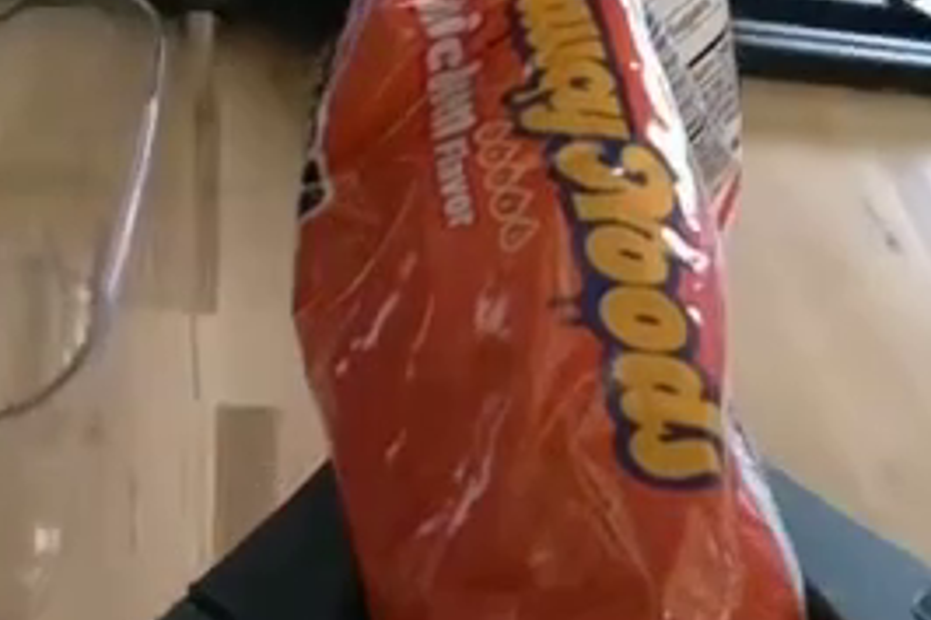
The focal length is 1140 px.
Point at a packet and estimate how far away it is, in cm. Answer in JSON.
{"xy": [582, 579], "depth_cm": 7.1}
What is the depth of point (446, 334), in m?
0.08
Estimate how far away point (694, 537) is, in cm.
7.2
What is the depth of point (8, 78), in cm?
45.9
